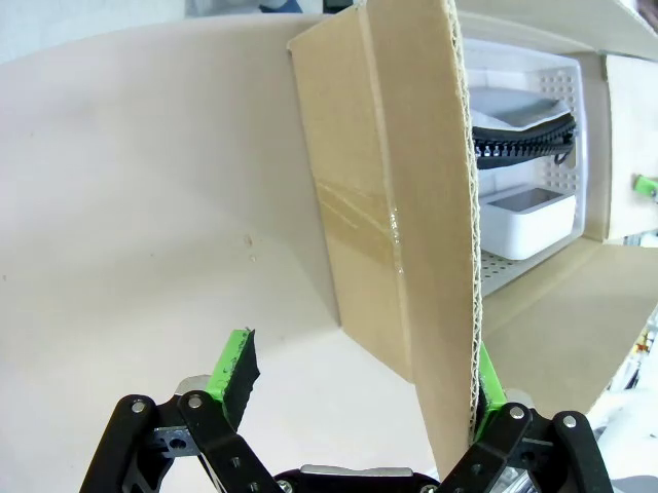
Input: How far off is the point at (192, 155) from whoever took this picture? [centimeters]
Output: 24.5
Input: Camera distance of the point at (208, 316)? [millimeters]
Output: 278
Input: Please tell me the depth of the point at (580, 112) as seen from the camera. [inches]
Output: 13.6
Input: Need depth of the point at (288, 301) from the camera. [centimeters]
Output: 30.9
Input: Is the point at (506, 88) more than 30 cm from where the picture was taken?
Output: Yes.
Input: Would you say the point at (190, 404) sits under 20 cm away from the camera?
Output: Yes.
